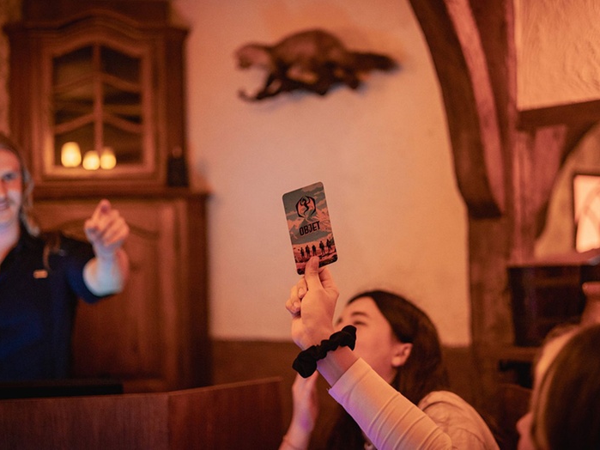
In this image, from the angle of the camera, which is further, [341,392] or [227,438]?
[227,438]

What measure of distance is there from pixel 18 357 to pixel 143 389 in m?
1.64

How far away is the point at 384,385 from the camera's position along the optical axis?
1339 mm

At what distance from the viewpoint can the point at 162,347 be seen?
4179 millimetres

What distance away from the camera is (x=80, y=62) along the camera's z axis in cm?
441

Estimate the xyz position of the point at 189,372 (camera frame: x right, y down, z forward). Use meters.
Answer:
(-0.61, 0.81, 4.22)

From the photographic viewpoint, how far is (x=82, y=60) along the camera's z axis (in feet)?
14.5

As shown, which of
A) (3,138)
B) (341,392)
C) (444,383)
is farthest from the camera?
(3,138)

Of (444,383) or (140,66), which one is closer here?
(444,383)

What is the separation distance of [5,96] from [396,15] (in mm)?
2235

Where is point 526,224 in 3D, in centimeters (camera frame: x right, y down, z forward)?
(96, 0, 323)

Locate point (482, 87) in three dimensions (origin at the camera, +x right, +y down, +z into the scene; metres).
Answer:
(0.72, -0.54, 3.01)

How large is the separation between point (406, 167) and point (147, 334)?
1.66 m

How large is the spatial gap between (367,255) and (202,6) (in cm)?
177

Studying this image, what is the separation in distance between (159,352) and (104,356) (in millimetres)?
292

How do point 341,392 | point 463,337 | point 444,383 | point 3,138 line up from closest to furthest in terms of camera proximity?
point 341,392 → point 444,383 → point 3,138 → point 463,337

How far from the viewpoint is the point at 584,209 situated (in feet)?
17.8

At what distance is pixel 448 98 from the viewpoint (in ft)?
10.1

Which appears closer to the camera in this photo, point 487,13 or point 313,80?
point 487,13

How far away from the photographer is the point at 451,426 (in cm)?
168

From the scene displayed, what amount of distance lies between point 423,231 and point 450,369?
2.33ft

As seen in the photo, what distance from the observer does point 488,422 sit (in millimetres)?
1952

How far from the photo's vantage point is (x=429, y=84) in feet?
12.9
